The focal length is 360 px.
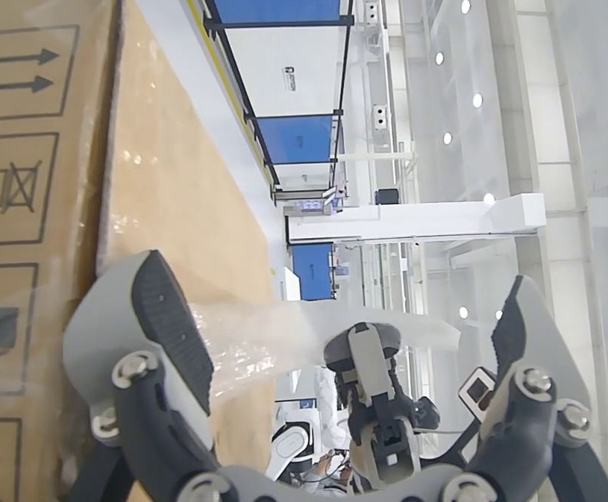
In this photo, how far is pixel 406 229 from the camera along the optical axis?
7.54m

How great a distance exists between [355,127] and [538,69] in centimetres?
413.8

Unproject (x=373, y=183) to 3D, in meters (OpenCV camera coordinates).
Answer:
(1.694, -1.633, 8.608)

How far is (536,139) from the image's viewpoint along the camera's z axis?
23.183ft

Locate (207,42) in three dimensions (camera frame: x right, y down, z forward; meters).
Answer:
(-0.762, -1.635, 2.884)

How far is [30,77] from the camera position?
112 millimetres

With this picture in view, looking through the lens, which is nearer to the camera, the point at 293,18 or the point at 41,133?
the point at 41,133

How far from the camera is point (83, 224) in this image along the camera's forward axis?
0.341 feet

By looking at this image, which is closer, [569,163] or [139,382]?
[139,382]

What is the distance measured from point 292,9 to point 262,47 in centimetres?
49.5

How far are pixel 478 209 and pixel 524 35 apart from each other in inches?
152.93

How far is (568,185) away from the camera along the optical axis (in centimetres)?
706.6

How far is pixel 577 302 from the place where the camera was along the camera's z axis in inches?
266.50

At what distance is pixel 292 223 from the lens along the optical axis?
24.872ft

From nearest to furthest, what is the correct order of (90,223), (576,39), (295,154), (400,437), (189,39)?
(90,223) → (400,437) → (189,39) → (295,154) → (576,39)

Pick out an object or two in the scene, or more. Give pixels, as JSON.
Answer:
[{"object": "tape", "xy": [270, 324]}]

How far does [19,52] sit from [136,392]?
0.369 ft

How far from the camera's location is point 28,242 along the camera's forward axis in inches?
3.98
